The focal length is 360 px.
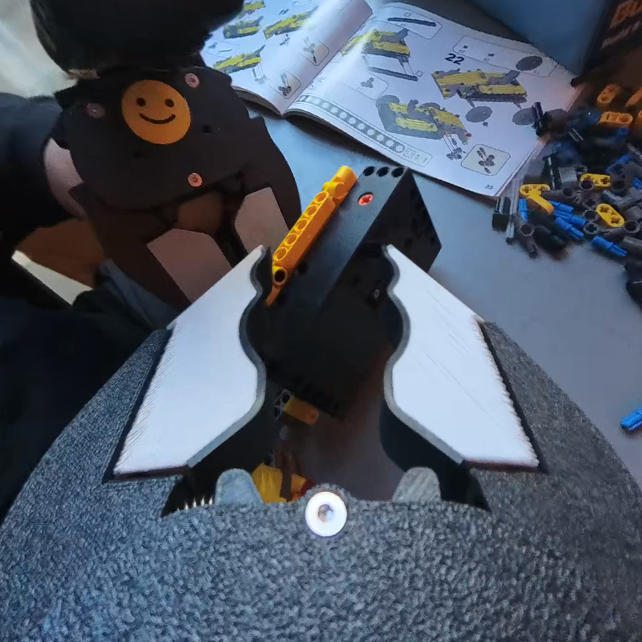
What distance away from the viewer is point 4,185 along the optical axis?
0.219 m

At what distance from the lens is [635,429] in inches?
6.06

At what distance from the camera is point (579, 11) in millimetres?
183

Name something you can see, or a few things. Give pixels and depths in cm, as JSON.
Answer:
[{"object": "grey counter", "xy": [548, 321], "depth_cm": 17.5}]

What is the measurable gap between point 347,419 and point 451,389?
4.68 inches

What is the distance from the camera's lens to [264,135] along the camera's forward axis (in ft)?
0.536

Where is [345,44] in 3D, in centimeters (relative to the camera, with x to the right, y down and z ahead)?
(2.0, -22.9, 27.2)

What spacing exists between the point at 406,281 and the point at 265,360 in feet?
0.197

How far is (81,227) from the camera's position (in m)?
0.870

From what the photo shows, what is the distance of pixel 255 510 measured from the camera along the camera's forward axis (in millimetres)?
55

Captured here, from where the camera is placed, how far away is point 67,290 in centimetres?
124.7

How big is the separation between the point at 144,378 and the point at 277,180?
0.121m

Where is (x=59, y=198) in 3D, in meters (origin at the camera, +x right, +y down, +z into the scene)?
(-0.157, -0.074, 0.211)

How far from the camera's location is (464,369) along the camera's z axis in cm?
8.2

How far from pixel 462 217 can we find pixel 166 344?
0.594 ft
